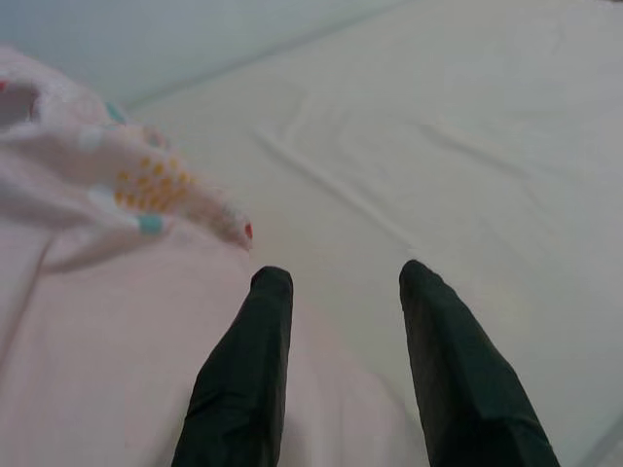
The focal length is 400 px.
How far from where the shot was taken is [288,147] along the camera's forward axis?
63.4 centimetres

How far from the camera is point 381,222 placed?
0.52 metres

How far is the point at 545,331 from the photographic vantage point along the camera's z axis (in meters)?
0.41

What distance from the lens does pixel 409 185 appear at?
1.831 ft

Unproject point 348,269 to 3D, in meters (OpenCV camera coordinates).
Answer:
(0.043, 0.044, 0.482)

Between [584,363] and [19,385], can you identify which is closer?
[19,385]

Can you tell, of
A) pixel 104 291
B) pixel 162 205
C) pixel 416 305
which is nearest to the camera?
pixel 416 305

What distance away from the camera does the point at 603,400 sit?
36.9 cm

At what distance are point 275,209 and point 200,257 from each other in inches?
11.91

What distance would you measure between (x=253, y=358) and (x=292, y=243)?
0.45 m

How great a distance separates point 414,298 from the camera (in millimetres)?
92

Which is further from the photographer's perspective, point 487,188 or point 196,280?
point 487,188

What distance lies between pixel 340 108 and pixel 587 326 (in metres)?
0.48

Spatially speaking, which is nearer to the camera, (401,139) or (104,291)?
(104,291)

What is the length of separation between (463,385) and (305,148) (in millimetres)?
588

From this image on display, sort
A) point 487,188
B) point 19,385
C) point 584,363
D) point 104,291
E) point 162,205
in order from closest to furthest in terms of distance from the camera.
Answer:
point 19,385, point 104,291, point 162,205, point 584,363, point 487,188

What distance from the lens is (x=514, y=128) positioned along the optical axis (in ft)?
2.01

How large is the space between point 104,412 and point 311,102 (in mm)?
643

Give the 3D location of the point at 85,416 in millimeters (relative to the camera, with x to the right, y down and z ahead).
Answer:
(-81, 65, 139)

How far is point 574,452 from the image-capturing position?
13.70 inches

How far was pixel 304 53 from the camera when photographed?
2.749 feet

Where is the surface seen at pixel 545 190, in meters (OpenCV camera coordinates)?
(0.315, -0.060, 0.528)
